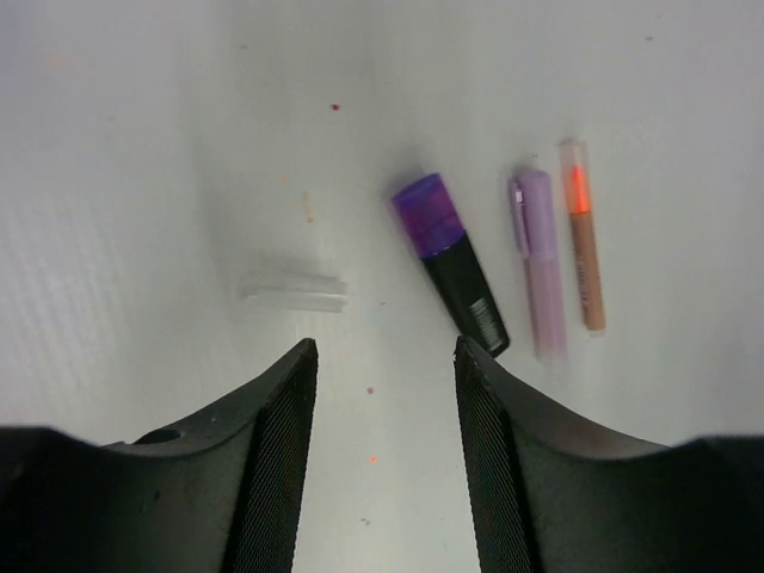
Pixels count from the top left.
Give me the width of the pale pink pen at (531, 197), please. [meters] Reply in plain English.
Width-wise, the pale pink pen at (531, 197) comes in at 0.017 m.

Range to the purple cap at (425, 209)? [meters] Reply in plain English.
The distance between the lens and the purple cap at (425, 209) is 0.217 m.

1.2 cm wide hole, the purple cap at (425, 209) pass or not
No

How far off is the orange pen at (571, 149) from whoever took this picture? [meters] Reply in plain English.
Measured from the camera, the orange pen at (571, 149) is 0.258 m away.

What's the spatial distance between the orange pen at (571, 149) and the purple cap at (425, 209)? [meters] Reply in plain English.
The 3D distance between the orange pen at (571, 149) and the purple cap at (425, 209) comes to 0.102 m.

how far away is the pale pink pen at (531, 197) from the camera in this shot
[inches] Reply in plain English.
The camera is separated from the pale pink pen at (531, 197) by 9.2 in.

